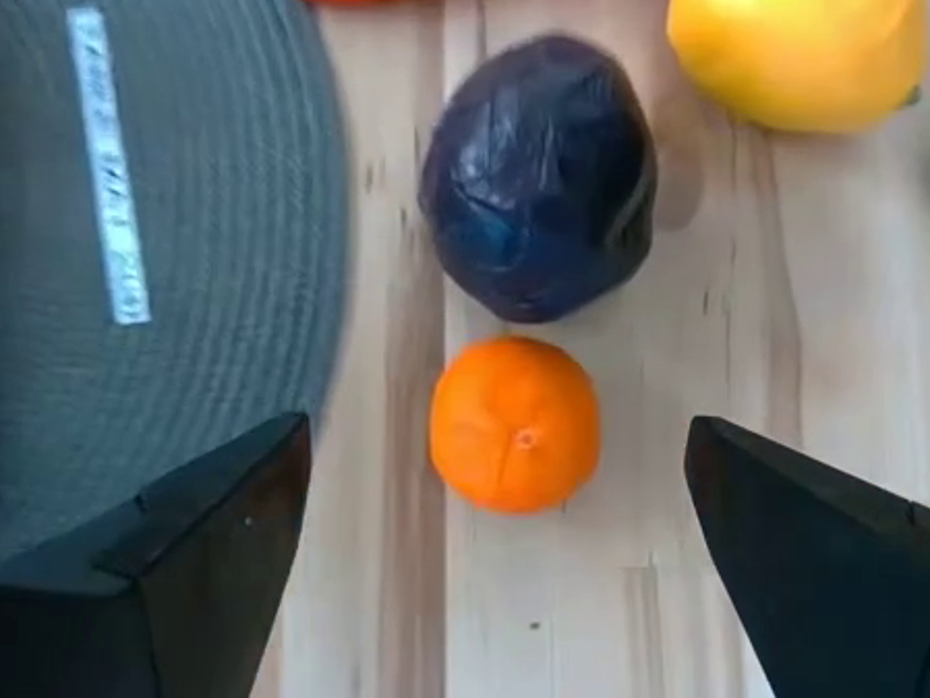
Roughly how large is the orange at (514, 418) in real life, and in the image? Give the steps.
Physical size: about 4.2 cm
Edge pixels: (514, 336), (514, 512)
Size in pixels = 512 - 336 = 176 px
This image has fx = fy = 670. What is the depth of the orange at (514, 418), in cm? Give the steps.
Distance from the camera = focal length * physical size / size in pixels = 670 * 4.2 / 176 = 16.0 cm
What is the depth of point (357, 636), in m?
0.178
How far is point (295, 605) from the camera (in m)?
0.179
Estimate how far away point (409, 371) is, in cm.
18.6
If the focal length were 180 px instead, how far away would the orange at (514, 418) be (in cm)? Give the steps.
Distance from the camera = focal length * physical size / size in pixels = 180 * 4.2 / 176 = 4.3 cm
